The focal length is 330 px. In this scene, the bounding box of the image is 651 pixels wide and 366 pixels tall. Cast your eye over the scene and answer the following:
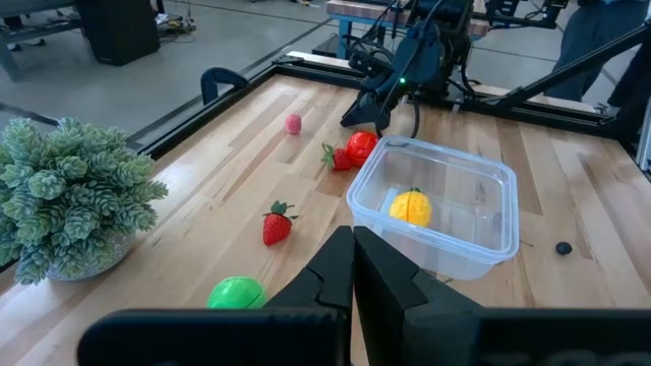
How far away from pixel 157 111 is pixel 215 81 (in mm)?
2051

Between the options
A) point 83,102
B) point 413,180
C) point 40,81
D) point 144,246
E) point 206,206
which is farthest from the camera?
point 40,81

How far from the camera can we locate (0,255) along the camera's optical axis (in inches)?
10.10

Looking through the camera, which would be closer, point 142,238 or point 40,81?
point 142,238

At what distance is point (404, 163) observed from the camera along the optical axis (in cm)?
45.9

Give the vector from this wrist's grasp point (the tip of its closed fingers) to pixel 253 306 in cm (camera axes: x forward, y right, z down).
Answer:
(16.5, -7.2, 8.1)

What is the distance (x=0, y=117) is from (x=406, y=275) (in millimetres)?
3152

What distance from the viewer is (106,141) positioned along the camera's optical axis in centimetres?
28.8

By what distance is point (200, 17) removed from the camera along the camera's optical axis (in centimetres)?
463.3

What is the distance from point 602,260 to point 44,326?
1.889ft

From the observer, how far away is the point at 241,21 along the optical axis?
462.1 centimetres

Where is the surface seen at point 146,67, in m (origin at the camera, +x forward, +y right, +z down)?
(3.093, -1.716, -1.124)

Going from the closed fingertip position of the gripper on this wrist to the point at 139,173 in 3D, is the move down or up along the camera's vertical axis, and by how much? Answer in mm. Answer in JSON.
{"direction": "up", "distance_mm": 30}

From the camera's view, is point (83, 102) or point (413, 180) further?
point (83, 102)

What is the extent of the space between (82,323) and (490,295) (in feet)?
1.261

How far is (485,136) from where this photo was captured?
1.993 ft

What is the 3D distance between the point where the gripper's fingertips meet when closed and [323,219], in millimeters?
301

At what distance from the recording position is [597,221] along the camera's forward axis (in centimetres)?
43.8

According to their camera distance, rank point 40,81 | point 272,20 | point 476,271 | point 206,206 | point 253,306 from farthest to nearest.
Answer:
point 272,20, point 40,81, point 206,206, point 476,271, point 253,306

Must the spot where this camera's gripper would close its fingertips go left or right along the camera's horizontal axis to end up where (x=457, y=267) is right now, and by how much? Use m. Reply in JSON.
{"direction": "right", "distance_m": 0.118}

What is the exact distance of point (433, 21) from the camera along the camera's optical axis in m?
0.488

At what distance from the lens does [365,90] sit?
55.1cm

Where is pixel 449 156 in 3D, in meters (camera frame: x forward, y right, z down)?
(0.428, 0.157, -0.039)

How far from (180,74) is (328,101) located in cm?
279.8

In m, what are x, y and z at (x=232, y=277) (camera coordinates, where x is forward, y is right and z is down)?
(0.307, -0.089, 0.085)

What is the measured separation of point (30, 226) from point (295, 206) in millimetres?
256
